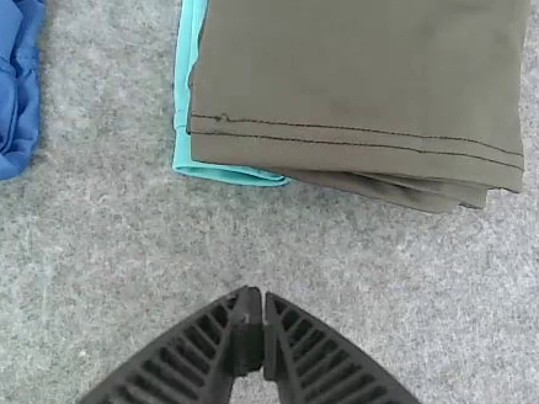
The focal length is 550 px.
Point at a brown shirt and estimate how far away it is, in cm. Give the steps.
Location: (364, 30)
Endpoints: (177, 42), (521, 68)
Apparent span = √((521 − 177)² + (68 − 42)²) = 345 px
Actual span ≈ 16.1 cm
Depth = focal length × actual span ÷ apparent span = 550 × 16.1 ÷ 345 = 25.7 cm
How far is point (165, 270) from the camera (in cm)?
25.3
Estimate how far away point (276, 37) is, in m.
0.230
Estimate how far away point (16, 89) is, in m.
0.236
